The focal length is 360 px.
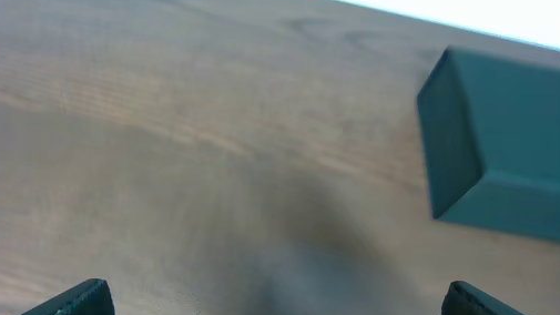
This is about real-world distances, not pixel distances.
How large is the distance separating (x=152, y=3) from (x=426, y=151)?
415mm

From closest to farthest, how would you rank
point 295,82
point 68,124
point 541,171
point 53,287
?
1. point 53,287
2. point 541,171
3. point 68,124
4. point 295,82

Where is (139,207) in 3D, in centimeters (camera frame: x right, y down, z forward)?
(-12.7, 4.6, 32.1)

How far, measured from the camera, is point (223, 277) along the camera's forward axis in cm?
29.5

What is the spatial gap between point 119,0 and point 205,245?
1.270 ft

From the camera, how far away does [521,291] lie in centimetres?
32.6

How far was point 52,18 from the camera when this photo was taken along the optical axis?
461mm

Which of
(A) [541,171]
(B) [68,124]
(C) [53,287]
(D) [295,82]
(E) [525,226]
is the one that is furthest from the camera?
(D) [295,82]

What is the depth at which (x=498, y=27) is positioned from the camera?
606mm

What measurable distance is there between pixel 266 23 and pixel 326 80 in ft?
0.440

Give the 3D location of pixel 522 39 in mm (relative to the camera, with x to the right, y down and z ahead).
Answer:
(407, -198, 613)

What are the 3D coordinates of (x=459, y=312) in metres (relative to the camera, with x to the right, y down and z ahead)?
(0.044, 0.038, 0.086)

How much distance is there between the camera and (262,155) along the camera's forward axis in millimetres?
377

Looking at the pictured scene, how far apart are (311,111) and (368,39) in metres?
0.183

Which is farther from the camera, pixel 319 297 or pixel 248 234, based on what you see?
pixel 248 234

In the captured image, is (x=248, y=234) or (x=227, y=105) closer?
(x=248, y=234)

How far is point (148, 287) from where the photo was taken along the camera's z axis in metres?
0.281

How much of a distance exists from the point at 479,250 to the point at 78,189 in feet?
1.258

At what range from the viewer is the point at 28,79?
39.4 centimetres

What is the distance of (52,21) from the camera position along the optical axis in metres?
0.457

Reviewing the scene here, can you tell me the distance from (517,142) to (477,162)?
1.90 inches

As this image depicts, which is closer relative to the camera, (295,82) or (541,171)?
(541,171)

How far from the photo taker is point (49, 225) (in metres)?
0.299
